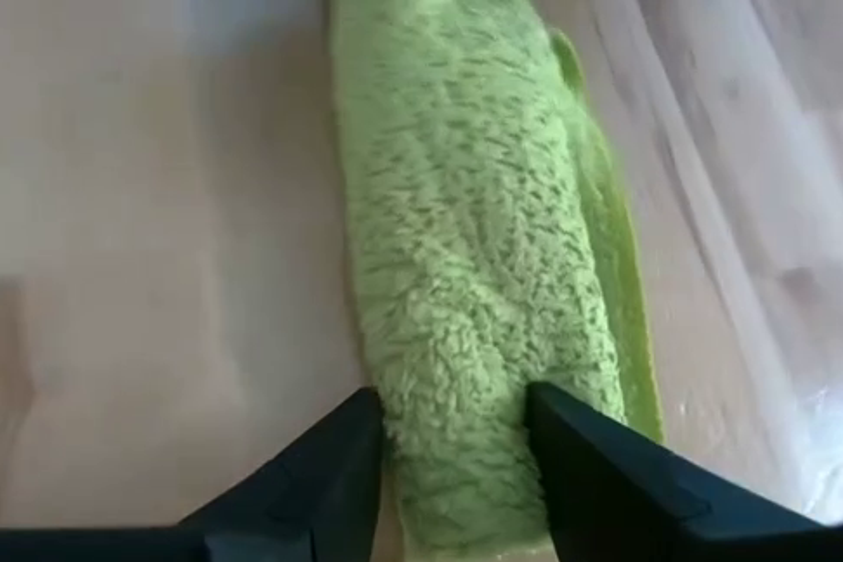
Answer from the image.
Input: my fingertips and the unrolled light green microfibre towel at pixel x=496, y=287, less than 5.9 centimetres apart? Yes or no?
Output: Yes
